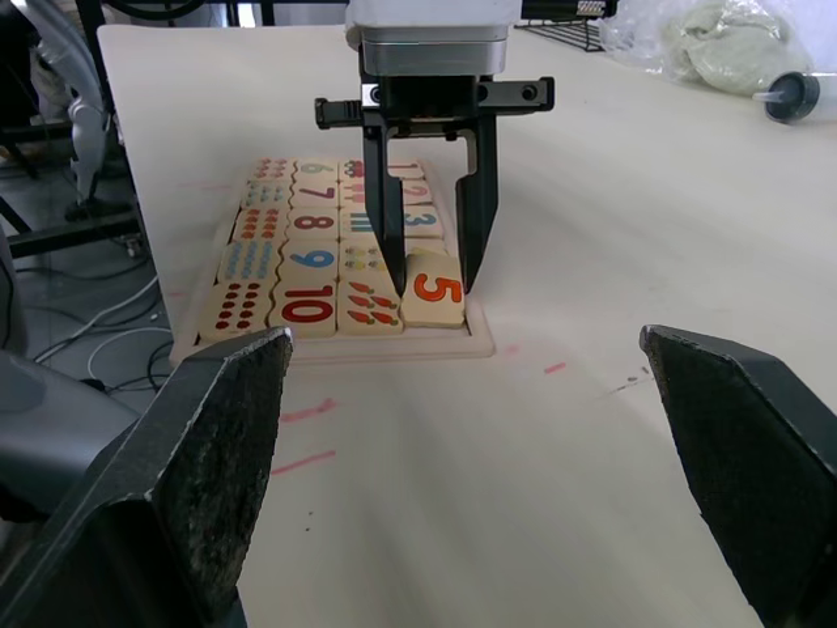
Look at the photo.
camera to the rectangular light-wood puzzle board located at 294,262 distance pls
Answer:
Its depth is about 0.261m.
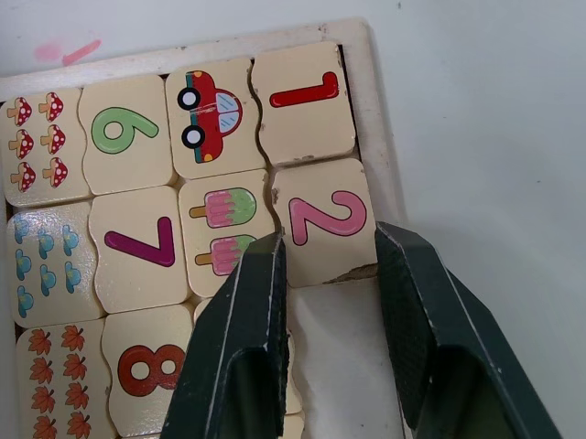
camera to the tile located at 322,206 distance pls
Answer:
Its depth is about 0.106m.
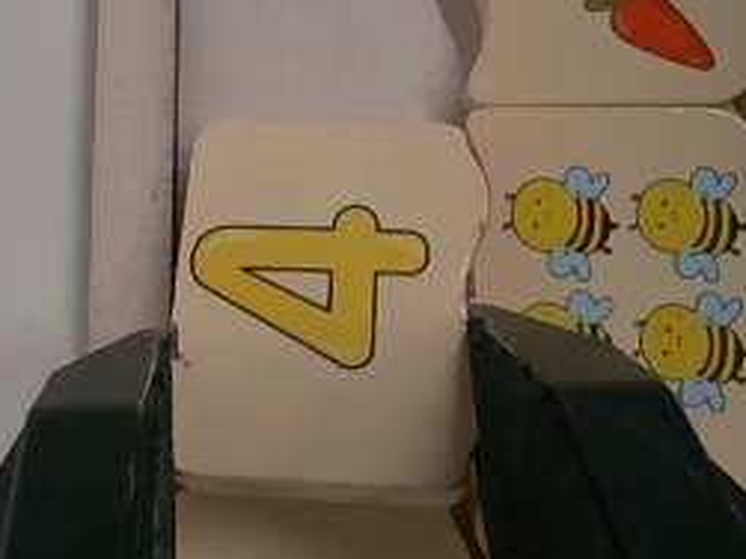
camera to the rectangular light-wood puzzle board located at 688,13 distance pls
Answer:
Its depth is about 0.118m.
